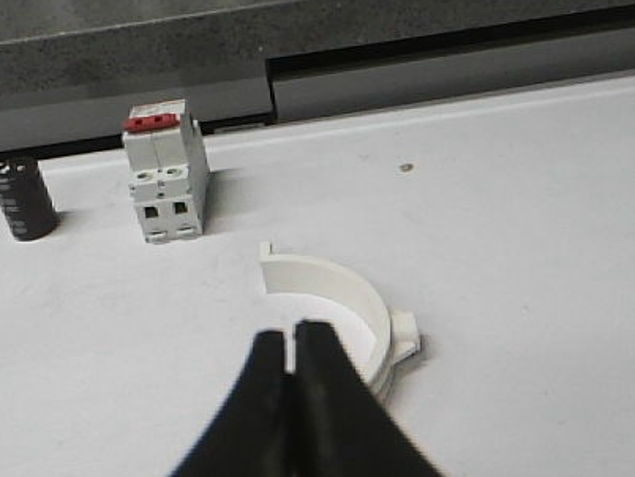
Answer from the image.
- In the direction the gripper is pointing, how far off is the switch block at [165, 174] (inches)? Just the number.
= 12.8
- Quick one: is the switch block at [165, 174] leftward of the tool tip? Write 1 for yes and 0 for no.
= 1
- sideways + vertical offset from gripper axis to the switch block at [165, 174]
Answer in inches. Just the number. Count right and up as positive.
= -3.0, -3.5
